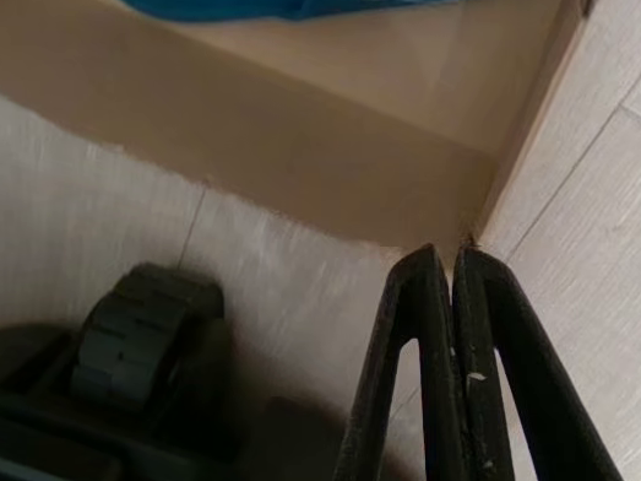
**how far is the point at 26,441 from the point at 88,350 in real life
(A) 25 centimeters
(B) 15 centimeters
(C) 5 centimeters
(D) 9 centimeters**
(D) 9 centimeters

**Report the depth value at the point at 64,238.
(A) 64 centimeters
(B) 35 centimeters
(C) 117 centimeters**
(A) 64 centimeters

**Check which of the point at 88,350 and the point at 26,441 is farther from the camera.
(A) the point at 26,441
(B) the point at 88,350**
(B) the point at 88,350

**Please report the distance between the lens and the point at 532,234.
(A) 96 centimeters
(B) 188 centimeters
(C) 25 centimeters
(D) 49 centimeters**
(D) 49 centimeters

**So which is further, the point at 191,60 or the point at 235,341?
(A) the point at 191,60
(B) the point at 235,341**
(B) the point at 235,341

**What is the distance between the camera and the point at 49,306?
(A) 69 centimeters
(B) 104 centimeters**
(A) 69 centimeters

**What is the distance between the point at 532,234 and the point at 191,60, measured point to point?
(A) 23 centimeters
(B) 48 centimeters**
(A) 23 centimeters

